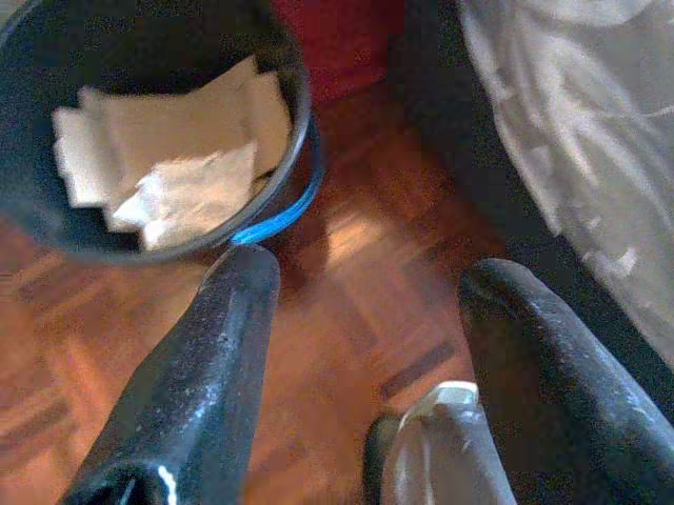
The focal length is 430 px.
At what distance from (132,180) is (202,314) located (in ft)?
1.589

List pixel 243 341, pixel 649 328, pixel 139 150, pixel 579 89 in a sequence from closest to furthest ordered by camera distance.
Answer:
pixel 243 341 < pixel 579 89 < pixel 649 328 < pixel 139 150

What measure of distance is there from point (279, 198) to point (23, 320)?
0.495m

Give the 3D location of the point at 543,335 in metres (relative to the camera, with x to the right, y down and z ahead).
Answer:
(0.033, 0.013, 0.068)

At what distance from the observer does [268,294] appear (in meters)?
0.082

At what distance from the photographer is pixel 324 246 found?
63.6 cm

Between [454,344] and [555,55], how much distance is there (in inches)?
15.66

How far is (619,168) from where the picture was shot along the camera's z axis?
349mm

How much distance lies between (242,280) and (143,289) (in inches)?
23.91

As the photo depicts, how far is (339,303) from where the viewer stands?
61.9 cm

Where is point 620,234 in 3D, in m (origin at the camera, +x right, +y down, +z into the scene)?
(0.259, -0.018, 0.382)

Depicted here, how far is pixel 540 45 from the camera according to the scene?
0.346m

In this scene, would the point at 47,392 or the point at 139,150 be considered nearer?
the point at 139,150

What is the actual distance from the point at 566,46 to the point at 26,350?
29.73 inches

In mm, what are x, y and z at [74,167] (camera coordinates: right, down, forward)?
(-278, -91, 446)

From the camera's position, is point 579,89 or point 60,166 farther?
point 60,166

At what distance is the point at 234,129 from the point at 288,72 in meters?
0.125

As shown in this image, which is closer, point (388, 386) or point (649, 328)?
point (649, 328)

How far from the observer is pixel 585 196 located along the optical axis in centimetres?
39.0

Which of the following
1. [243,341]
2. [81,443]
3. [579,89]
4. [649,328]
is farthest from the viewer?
[81,443]

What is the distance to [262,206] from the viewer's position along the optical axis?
1.169ft

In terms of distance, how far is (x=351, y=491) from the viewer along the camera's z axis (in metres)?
0.568

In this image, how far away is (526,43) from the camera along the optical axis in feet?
1.174
